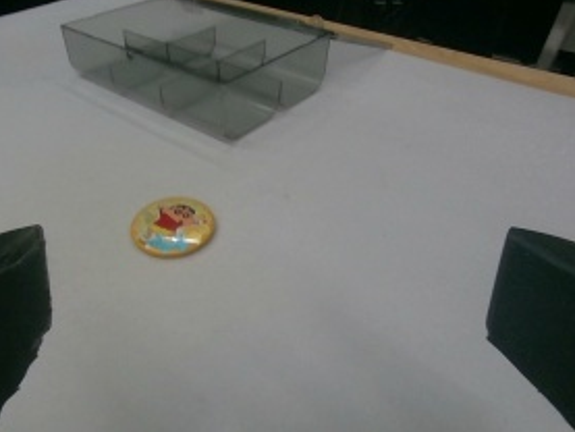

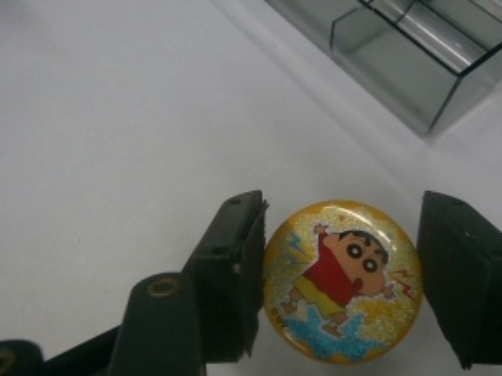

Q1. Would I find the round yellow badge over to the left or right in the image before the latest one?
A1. left

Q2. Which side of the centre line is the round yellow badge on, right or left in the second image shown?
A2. right

